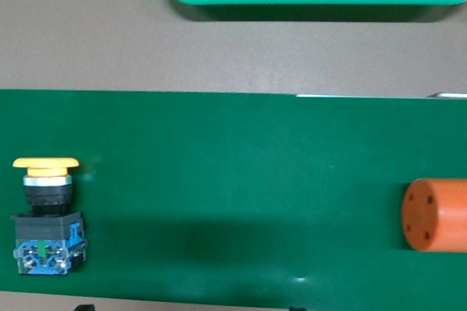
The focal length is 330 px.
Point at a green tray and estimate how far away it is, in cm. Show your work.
Pixel: (233, 198)
Edges: (212, 302), (217, 94)
Span in the image = √((217 − 212)² + (302 − 94)²) = 208 px
Actual span ≈ 14.5 cm
Distance = focal length × actual span / span in the image = 330 × 14.5 / 208 = 23.0 cm
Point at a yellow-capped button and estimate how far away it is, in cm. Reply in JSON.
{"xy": [38, 167], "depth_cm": 21.3}
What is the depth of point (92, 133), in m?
0.229
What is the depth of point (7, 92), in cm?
22.9
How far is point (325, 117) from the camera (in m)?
0.217
